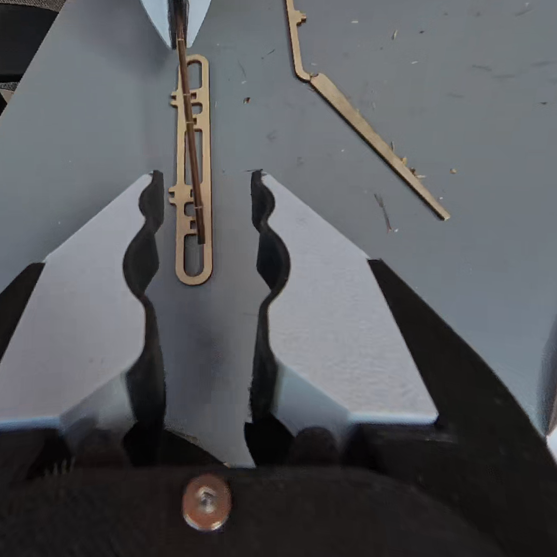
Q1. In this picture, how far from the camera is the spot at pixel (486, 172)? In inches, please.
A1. 7.9 in

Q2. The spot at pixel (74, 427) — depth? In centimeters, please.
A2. 6.3 cm

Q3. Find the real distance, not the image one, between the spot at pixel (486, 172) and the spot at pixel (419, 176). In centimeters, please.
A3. 2.9 cm

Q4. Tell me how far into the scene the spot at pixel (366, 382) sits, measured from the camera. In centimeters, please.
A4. 7.5 cm

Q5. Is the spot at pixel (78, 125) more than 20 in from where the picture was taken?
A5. no

